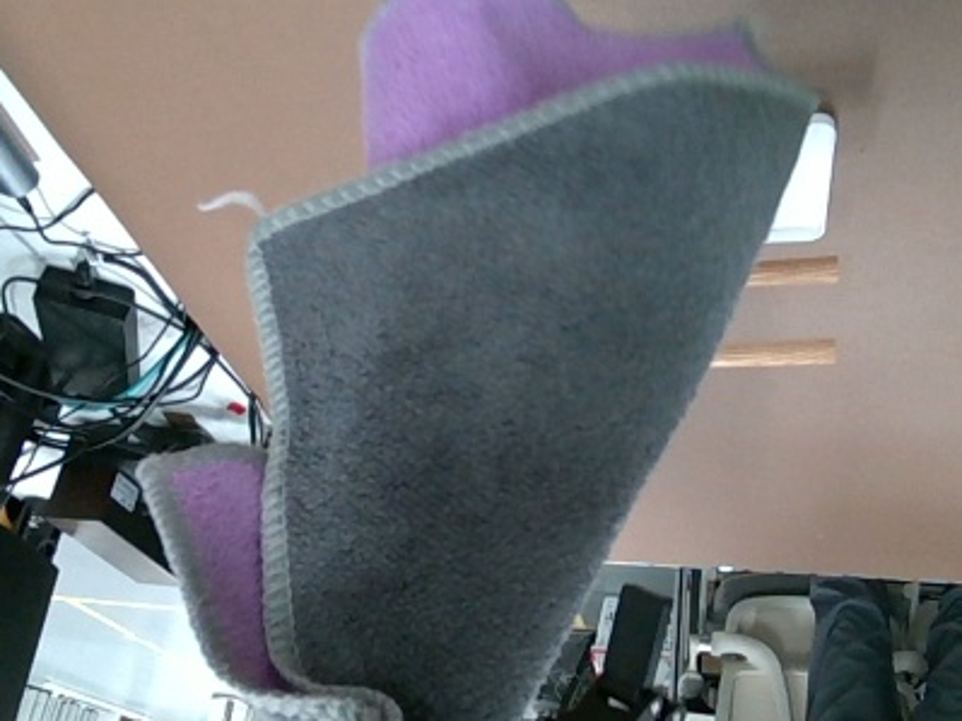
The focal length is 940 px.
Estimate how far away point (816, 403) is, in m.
0.797
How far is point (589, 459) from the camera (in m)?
0.171
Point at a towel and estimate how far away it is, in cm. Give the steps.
Pixel: (505, 391)
Opposite edges: (266, 707), (621, 36)
Size in pixels = sqrt((621 - 266)^2 + (707 - 36)^2) = 759 px
Real size ≈ 13.9 cm
Depth = focal length * real size / size in pixels = 940 * 13.9 / 759 = 17.2 cm
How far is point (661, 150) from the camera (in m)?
0.165
